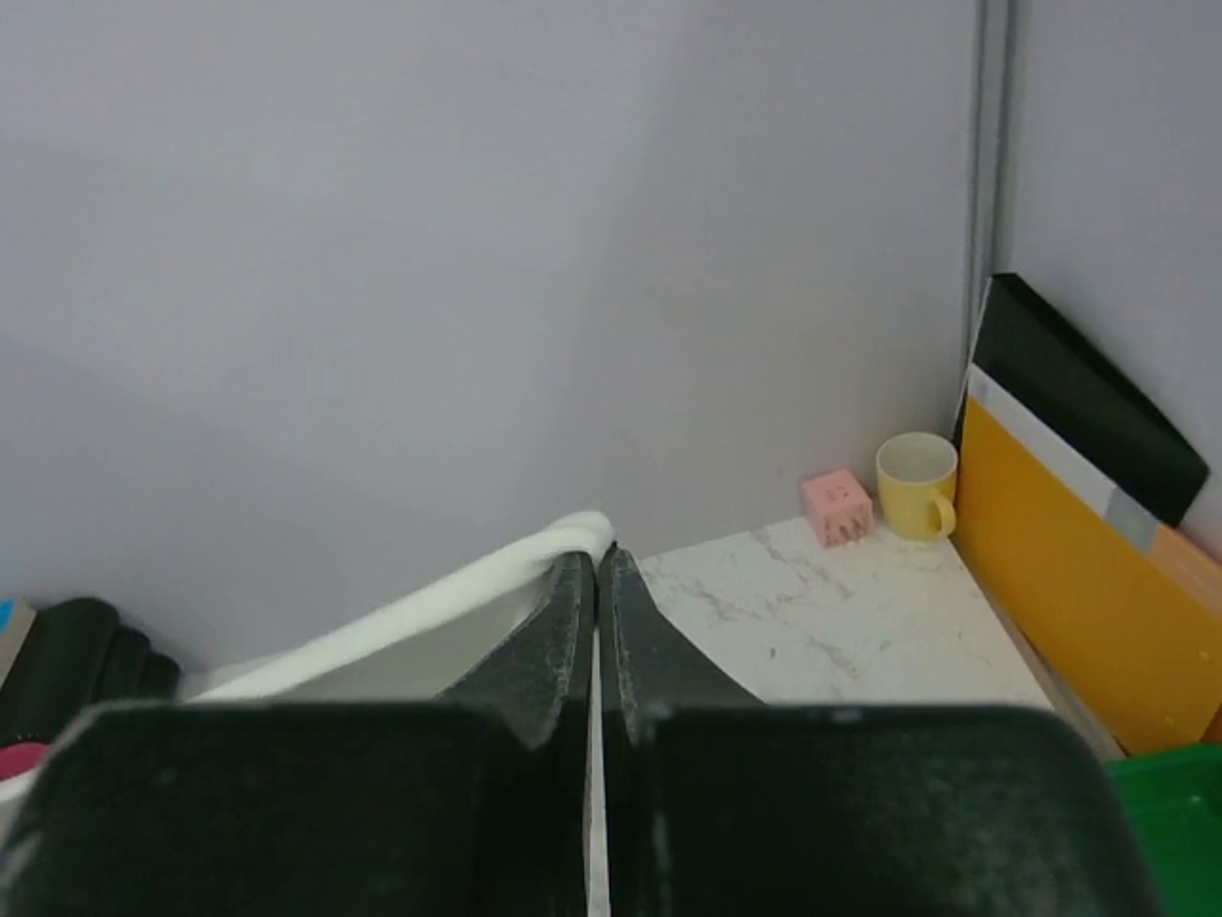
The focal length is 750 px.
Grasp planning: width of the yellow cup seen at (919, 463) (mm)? About 75 mm, judging by the image.
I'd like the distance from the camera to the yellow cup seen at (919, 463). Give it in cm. Looks like 81.0 cm.
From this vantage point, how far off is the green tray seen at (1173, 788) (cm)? Around 56.7 cm.
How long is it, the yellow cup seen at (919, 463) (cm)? I'd guess 11.7 cm.
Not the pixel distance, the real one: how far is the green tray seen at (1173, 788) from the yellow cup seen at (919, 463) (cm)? Around 36.0 cm, point to point.
